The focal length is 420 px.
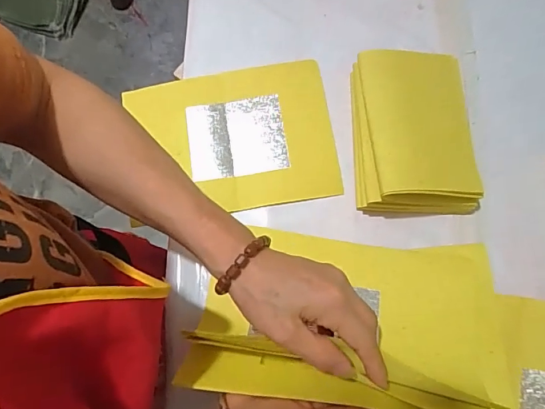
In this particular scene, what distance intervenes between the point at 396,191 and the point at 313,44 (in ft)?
0.775

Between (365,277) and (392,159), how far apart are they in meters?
0.116

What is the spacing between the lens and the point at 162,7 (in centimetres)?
163.0

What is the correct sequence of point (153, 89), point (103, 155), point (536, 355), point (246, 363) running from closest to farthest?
point (103, 155), point (246, 363), point (536, 355), point (153, 89)

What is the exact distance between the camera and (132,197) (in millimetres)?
294

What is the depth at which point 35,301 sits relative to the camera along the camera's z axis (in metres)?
0.174

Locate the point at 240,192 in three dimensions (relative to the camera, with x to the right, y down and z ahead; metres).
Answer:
(-0.034, -0.013, 0.451)

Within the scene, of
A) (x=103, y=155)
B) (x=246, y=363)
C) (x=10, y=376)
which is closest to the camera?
(x=10, y=376)

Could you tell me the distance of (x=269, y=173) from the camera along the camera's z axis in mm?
457

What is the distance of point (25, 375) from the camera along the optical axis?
172 mm

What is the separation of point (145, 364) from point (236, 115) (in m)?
0.306

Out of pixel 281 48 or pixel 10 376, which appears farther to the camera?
pixel 281 48

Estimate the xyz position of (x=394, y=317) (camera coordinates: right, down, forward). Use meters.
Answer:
(0.103, 0.095, 0.357)

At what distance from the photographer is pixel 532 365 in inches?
15.83

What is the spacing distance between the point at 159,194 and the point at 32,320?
0.134 meters

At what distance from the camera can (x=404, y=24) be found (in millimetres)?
512

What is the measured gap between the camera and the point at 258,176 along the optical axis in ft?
1.499

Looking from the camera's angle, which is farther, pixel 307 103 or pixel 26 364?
pixel 307 103

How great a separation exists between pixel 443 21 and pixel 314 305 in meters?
0.421

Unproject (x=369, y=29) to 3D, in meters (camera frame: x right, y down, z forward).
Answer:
(0.118, -0.213, 0.515)

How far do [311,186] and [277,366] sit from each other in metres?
0.194

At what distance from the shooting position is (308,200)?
452 mm

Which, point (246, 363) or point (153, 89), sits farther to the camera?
point (153, 89)
